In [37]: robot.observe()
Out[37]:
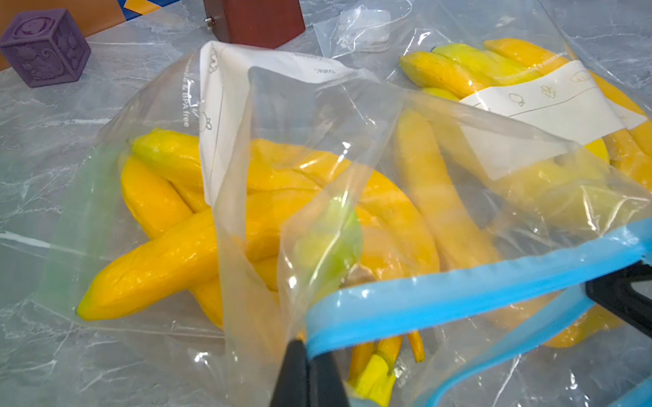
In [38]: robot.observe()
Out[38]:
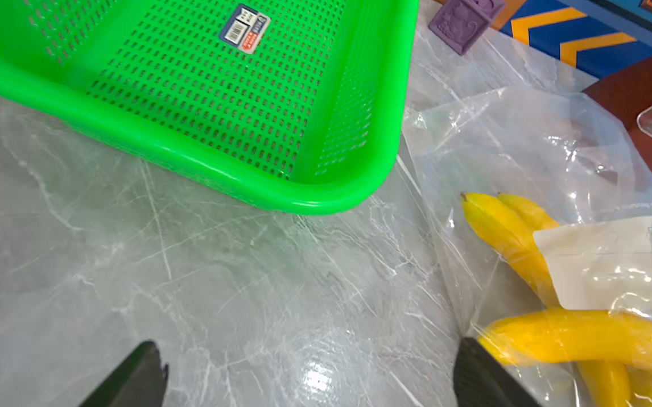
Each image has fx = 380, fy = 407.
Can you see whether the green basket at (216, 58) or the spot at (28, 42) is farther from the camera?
green basket at (216, 58)
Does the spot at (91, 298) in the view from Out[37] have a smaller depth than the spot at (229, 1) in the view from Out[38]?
yes
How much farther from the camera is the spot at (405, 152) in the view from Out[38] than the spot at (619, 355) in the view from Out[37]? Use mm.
128
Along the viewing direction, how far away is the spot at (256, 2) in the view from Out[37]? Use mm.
363
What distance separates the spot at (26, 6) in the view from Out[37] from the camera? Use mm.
410
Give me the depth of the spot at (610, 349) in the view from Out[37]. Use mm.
243
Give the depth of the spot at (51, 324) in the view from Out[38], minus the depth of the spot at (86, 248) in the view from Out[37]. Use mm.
-63
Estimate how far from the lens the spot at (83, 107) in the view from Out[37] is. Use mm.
375
